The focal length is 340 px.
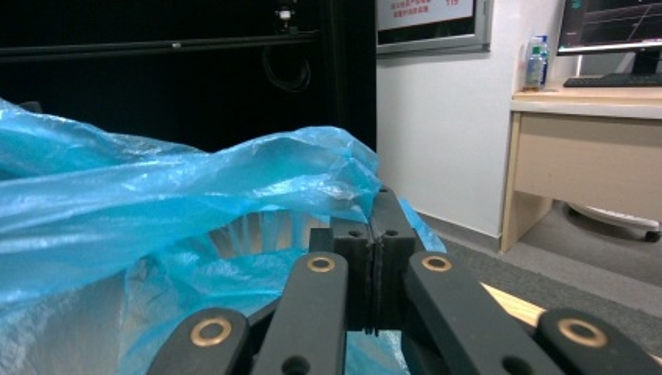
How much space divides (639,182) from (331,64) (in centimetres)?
125.3

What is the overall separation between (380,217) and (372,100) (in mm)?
1565

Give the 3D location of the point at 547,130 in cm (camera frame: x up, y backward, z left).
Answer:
(22.0, -130.7, -84.1)

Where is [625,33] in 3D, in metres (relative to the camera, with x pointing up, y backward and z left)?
(0.608, -1.336, -1.167)

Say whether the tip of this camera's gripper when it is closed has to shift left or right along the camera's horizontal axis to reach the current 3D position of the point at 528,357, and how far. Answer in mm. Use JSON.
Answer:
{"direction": "right", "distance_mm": 19}

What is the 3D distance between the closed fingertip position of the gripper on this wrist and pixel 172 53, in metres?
1.365

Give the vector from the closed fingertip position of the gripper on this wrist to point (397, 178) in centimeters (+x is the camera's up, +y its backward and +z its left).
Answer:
(5.4, -179.6, -36.8)

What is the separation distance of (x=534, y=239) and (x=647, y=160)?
653mm

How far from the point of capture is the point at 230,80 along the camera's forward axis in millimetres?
1421

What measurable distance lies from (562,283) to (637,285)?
258 mm

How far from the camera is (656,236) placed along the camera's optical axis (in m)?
1.542

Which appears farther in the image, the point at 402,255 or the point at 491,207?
the point at 491,207

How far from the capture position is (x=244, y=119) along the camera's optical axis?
1.521 meters

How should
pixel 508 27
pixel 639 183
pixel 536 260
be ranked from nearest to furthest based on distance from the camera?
pixel 639 183 < pixel 508 27 < pixel 536 260

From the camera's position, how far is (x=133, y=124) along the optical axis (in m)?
1.235

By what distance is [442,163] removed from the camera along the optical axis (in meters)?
1.670

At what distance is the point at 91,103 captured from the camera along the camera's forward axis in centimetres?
112.9

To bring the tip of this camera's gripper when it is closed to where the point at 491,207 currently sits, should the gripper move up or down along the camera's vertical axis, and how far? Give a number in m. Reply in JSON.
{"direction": "down", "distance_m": 0.085}

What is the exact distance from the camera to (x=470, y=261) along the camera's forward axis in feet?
5.137

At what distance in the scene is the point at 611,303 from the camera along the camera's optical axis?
1.238 m

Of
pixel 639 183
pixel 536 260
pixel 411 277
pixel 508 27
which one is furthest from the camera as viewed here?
pixel 536 260

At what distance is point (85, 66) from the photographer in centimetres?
108.1

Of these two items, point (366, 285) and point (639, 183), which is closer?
point (366, 285)

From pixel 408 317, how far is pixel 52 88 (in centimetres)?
135.5

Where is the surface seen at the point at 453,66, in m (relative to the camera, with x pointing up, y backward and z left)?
(0.527, -1.474, -0.537)

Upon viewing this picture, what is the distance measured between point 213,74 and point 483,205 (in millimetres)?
1329
